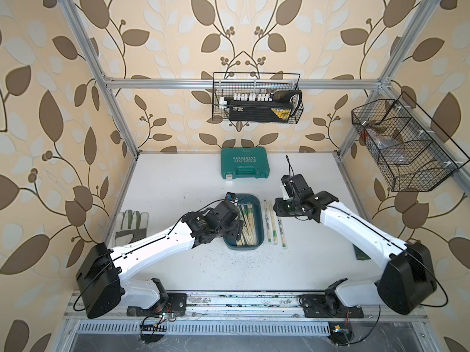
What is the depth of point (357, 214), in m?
0.99
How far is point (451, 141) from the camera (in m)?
0.63
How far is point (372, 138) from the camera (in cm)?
75.0
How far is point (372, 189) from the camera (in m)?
1.01
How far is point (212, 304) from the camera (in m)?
0.77
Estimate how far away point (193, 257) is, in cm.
86.7
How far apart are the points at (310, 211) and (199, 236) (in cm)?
30.4
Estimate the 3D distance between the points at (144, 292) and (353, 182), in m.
1.11
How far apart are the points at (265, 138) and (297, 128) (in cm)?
17.4
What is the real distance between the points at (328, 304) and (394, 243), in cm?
34.8
